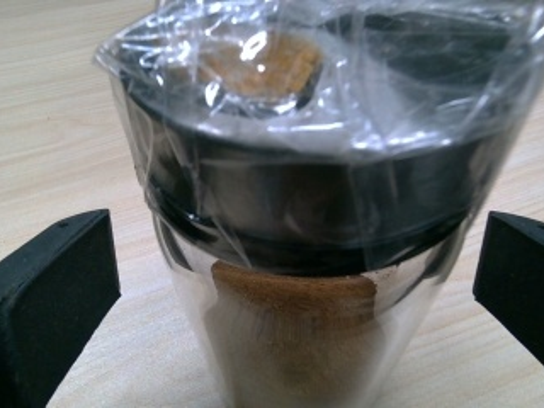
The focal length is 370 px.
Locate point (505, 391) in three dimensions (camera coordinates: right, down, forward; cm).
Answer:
(9.8, 7.9, 15.7)

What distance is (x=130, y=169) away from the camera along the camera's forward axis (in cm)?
21.1

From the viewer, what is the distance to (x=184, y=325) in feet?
0.552

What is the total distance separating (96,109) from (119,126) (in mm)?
30

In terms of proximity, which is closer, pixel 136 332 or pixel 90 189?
pixel 136 332

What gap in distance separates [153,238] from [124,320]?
0.141 ft

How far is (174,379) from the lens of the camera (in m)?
0.151

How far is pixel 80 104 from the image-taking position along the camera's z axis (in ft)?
0.840

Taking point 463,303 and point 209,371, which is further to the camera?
point 463,303

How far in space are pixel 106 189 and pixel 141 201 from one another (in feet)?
0.073

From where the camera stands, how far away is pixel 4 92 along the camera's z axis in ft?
0.878

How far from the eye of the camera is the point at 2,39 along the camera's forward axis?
1.079ft

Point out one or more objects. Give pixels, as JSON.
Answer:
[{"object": "spice jar", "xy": [301, 213]}]

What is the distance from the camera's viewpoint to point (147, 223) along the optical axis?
0.196m

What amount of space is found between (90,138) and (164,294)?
118mm

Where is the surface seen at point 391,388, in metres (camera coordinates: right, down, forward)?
(0.051, 0.078, 0.157)

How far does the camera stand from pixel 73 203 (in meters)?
0.195

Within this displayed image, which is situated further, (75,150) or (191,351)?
(75,150)
